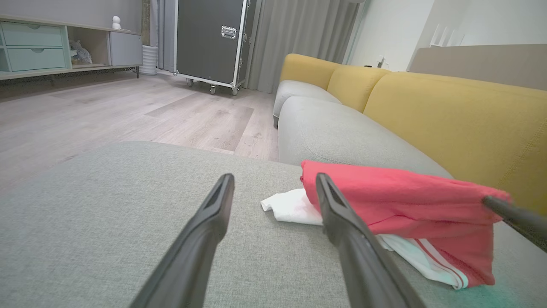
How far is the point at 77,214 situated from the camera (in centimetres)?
21.1

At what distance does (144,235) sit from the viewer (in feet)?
0.667

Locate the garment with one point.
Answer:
(397,196)

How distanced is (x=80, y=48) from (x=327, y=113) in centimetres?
227.9

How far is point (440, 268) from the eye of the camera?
0.713 feet

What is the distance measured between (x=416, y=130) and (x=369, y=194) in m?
0.989

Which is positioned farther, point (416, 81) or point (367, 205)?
point (416, 81)

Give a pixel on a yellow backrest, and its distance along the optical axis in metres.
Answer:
(448, 116), 0.820 metres

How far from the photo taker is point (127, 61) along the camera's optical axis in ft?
7.064

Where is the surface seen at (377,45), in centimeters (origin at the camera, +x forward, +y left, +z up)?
(219.4, -112.2, 125.8)

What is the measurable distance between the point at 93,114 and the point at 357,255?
1.751 meters

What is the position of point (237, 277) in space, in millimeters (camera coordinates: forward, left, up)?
(183, 31, -101)

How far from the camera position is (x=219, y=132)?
1477mm

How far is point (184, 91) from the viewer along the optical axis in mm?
2320

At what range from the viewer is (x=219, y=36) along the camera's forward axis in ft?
7.180

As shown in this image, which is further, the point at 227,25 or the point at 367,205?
the point at 227,25

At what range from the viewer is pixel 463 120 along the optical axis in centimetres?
75.4

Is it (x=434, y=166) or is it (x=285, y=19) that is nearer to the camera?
(x=434, y=166)

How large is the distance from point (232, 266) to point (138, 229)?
104 mm
